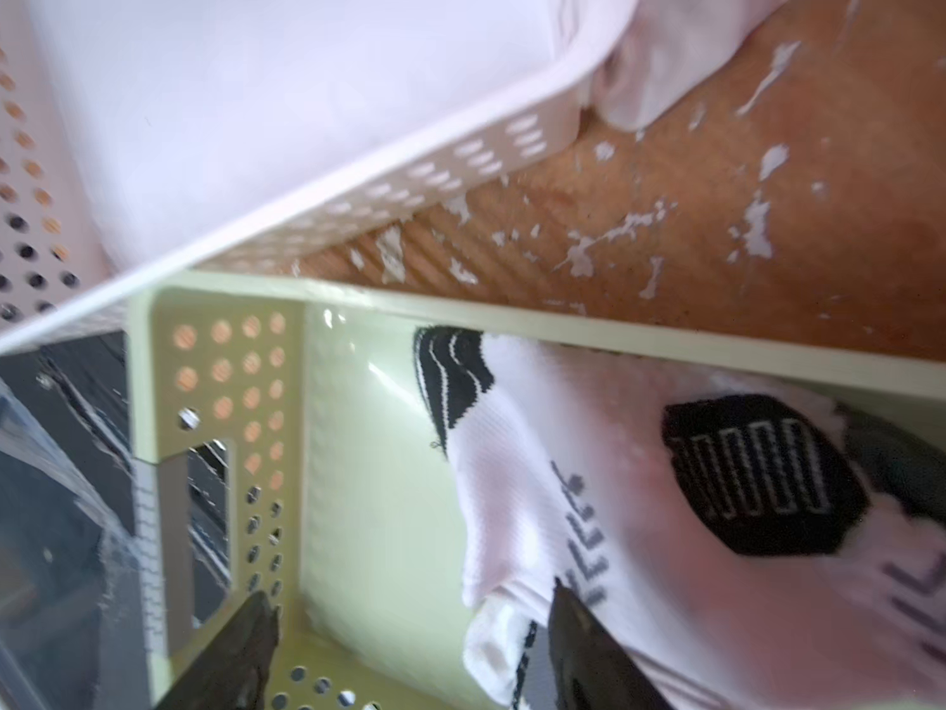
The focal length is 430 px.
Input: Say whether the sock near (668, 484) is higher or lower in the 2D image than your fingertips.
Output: Higher.
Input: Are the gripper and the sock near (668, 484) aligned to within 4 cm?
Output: No.
